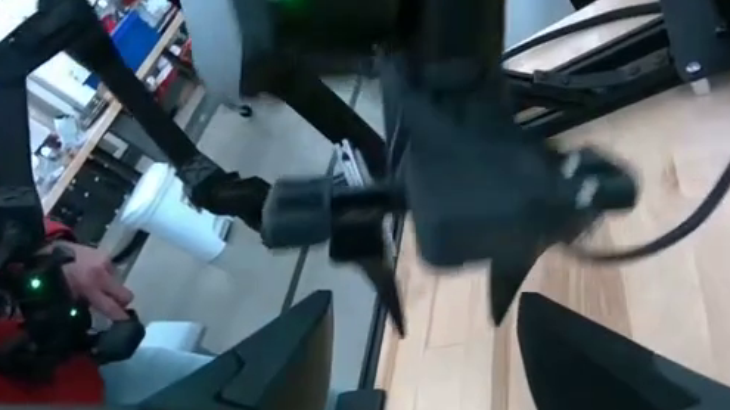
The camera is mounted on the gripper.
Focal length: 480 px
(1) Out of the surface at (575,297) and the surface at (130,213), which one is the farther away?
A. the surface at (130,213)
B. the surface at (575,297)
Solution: A. the surface at (130,213)
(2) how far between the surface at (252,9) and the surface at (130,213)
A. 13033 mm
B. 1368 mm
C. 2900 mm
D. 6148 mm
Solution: C. 2900 mm
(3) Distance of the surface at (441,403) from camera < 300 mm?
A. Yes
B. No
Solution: B. No
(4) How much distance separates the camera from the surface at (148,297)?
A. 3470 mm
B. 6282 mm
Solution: A. 3470 mm
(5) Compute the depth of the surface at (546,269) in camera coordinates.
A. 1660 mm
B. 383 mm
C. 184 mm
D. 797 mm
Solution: B. 383 mm
